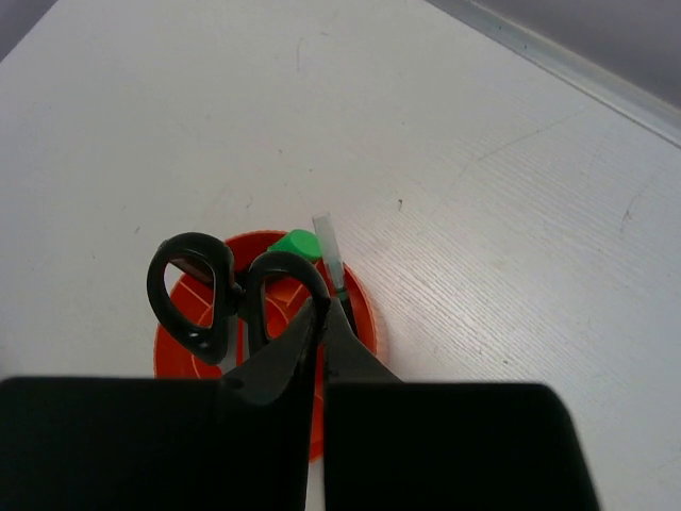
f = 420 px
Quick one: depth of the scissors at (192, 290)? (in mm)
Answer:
The distance from the camera to the scissors at (192, 290) is 279 mm.
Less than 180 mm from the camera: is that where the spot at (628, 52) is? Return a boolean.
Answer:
False
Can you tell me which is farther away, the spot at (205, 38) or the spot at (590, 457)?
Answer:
Looking at the spot at (205, 38) and the spot at (590, 457), the one further back is the spot at (205, 38).
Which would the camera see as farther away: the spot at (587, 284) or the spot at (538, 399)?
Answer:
Of the spot at (587, 284) and the spot at (538, 399), the more remote from the camera is the spot at (587, 284).
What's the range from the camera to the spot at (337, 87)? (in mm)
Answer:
Measured from the camera, the spot at (337, 87) is 397 mm away.
